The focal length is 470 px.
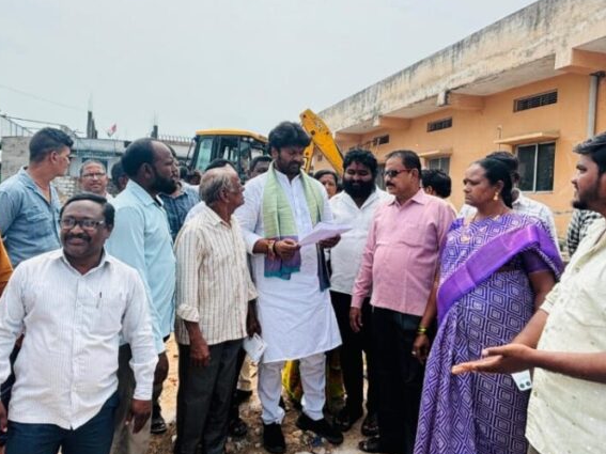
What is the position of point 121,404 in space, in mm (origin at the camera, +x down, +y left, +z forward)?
(909, 940, 2384)

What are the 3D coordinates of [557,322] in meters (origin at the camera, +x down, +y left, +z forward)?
(0.31, -0.84, 1.60)

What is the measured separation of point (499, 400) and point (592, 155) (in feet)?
4.71

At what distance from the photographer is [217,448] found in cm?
291

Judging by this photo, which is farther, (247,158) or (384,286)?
(247,158)

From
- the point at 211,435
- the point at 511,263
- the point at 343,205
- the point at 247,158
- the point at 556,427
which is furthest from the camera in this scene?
the point at 247,158

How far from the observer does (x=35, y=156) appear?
284 centimetres

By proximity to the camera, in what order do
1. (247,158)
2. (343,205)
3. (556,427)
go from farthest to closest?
(247,158) → (343,205) → (556,427)

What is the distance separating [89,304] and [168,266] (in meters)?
0.70

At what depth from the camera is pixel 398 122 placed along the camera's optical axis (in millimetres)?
15073

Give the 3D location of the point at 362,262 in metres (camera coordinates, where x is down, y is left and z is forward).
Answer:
(0.25, -0.42, 3.35)

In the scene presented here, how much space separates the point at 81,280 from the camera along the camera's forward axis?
1914mm

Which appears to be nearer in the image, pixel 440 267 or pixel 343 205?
pixel 440 267

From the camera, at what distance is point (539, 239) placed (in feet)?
7.58

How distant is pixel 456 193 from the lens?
1245 centimetres

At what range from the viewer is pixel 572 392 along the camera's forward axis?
1530 millimetres

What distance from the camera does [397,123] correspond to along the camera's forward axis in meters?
15.1

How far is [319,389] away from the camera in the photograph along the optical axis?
3414 millimetres

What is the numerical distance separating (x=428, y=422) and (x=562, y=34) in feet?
27.2

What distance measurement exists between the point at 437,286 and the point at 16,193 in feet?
8.48

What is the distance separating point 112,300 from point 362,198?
227cm

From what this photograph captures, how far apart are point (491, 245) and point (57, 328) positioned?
2.02 meters

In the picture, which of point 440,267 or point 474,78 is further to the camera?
point 474,78
